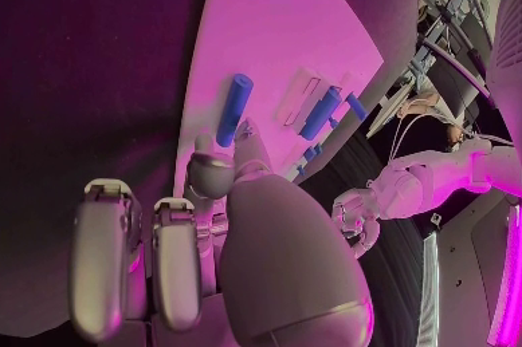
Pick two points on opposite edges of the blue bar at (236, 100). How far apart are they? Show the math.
Physical size ≈ 4.8 cm
Opposite edges: (222, 144), (244, 76)
Size in the image = √((244 − 222)² + (144 − 76)²) = 71 px
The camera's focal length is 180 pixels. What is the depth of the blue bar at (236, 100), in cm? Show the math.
Depth = focal length × physical size / size in the image = 180 × 4.8 / 71 = 12.2 cm
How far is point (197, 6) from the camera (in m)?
0.073
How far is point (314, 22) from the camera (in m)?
0.117
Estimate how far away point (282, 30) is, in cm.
10.9
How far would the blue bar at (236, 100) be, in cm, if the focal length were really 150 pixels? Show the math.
Depth = focal length × physical size / size in the image = 150 × 4.8 / 71 = 10.1 cm
